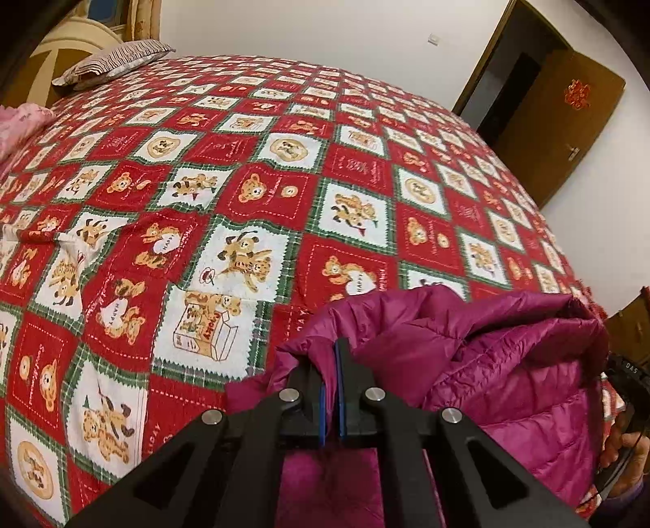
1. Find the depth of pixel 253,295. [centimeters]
About 18.3 cm
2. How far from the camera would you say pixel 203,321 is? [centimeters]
About 16.2 cm
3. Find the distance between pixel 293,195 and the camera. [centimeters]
About 25.3 cm
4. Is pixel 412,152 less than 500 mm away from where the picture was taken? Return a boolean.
True
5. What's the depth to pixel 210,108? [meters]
About 0.345 m
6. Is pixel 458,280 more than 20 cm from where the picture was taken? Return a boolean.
True
